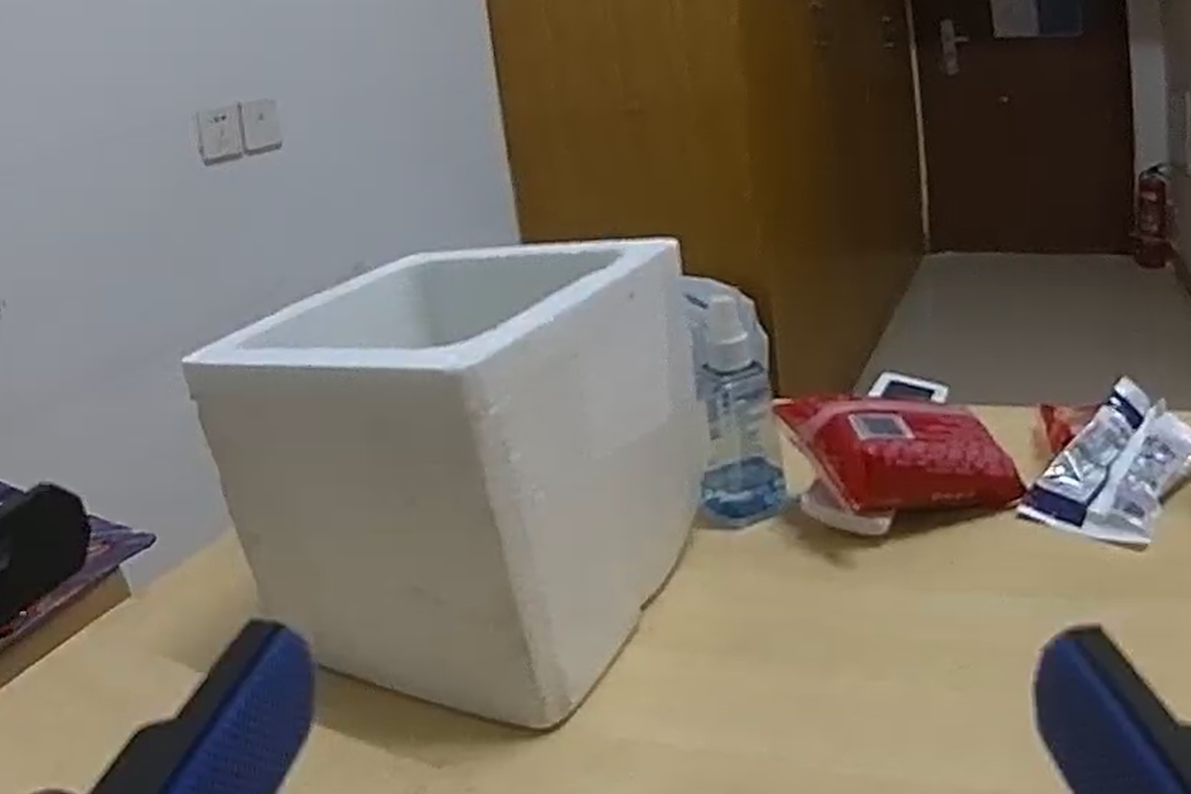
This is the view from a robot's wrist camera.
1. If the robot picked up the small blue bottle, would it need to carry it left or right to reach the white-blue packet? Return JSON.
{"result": "right"}
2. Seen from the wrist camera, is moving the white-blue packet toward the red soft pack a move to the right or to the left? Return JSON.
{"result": "left"}
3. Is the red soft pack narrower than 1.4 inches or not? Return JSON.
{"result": false}
